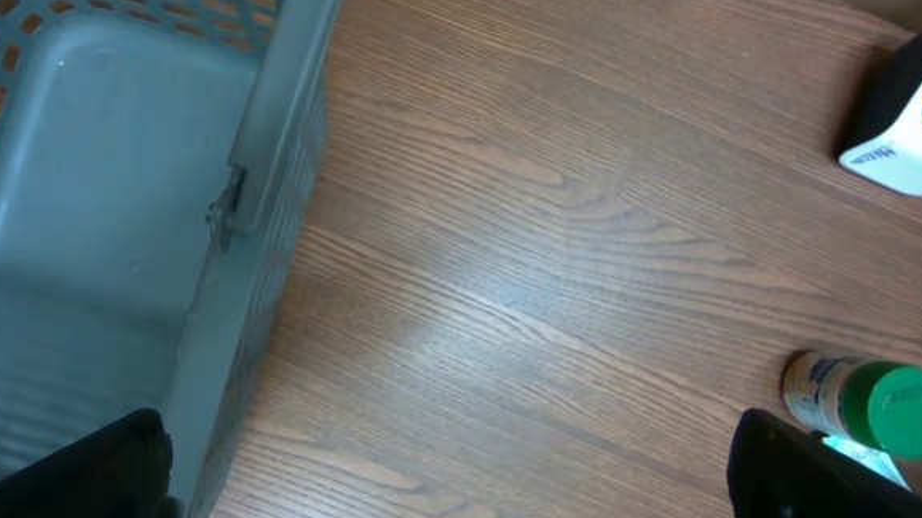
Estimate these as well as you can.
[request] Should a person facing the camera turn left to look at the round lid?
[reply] yes
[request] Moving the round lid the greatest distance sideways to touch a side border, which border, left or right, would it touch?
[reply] left
